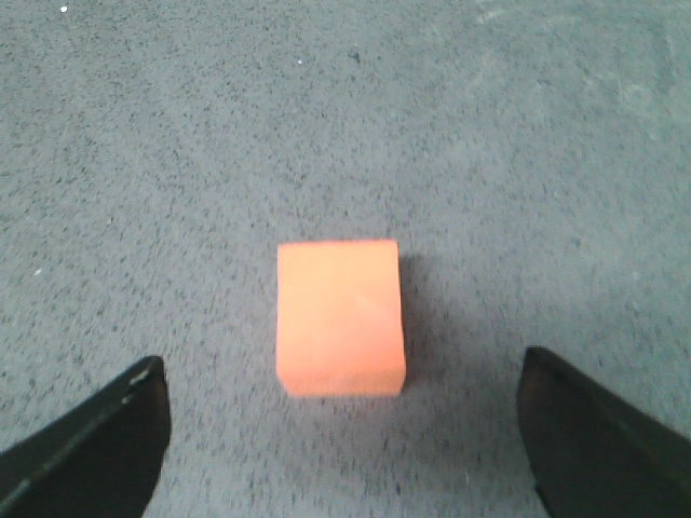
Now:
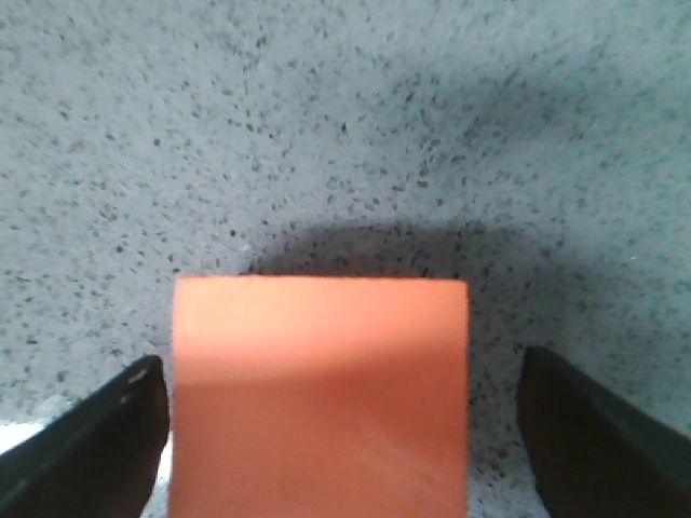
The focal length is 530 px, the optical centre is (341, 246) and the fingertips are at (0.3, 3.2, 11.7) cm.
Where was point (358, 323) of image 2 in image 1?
[352, 260]
